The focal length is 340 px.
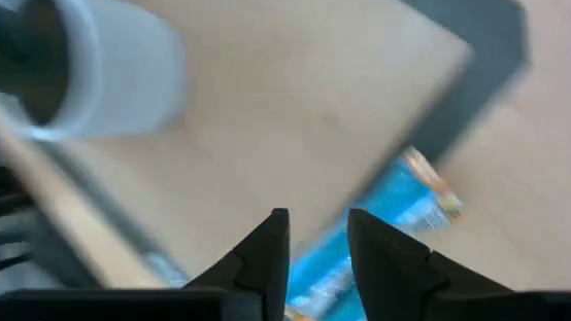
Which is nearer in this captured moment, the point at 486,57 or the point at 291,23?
the point at 486,57

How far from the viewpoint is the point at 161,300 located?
0.034m

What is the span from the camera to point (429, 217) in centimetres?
18.8

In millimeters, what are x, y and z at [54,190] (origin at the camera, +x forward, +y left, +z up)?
(328, 229, -30)

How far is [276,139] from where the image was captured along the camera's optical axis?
8.96 inches

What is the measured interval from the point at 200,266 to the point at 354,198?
0.141 metres

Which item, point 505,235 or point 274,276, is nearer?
point 274,276

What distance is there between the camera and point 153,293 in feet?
0.115

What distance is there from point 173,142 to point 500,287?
9.50 inches

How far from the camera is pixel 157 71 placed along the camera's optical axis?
8.91 inches

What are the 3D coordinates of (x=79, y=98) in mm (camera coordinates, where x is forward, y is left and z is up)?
(184, 114, 34)

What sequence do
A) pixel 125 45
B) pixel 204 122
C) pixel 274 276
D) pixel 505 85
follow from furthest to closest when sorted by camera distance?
pixel 204 122, pixel 125 45, pixel 505 85, pixel 274 276

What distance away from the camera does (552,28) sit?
0.530 feet

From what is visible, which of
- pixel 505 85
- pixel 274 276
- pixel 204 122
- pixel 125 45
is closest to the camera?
pixel 274 276

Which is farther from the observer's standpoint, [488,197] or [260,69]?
[260,69]

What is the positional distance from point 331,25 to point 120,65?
12.8 cm

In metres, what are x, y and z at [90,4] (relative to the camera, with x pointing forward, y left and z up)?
(0.190, 0.111, 0.089)

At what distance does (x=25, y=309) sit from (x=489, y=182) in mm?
203

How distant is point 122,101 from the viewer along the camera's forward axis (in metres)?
0.205

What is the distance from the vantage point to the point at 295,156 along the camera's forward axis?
0.224 m

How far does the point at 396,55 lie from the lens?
7.51 inches

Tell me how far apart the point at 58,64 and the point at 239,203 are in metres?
0.140

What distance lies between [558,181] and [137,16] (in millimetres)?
270
